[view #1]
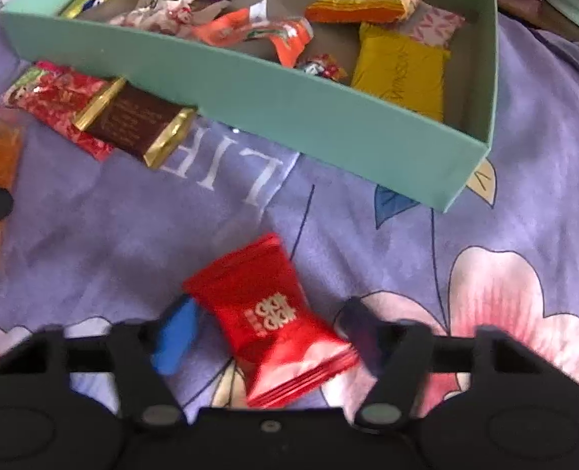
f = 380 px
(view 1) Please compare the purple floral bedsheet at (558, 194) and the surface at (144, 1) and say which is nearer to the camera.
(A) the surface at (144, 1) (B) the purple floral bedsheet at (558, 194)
(B) the purple floral bedsheet at (558, 194)

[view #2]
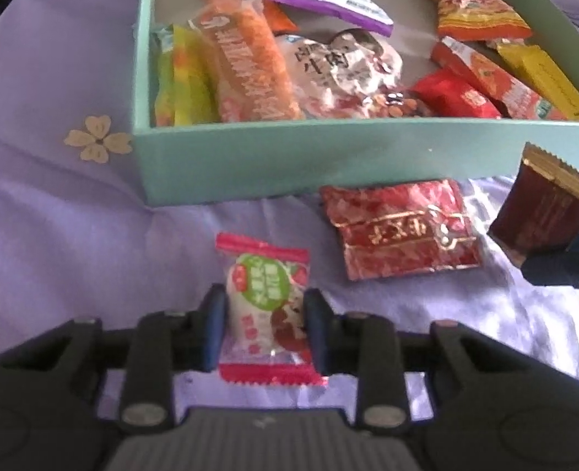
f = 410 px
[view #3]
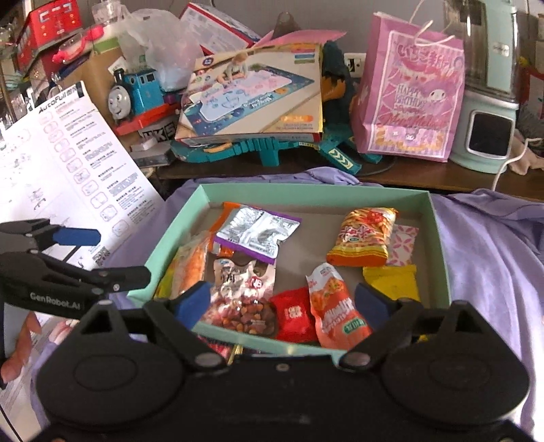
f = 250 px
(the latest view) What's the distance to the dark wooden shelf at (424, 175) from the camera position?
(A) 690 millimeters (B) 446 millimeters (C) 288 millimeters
(B) 446 millimeters

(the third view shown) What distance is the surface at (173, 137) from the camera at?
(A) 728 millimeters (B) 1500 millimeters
(A) 728 millimeters

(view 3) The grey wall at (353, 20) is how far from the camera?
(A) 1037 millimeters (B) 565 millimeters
(B) 565 millimeters

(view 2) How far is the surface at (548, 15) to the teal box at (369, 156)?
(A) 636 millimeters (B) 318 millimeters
(B) 318 millimeters

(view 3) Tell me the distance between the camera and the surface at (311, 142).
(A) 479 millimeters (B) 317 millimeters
(A) 479 millimeters

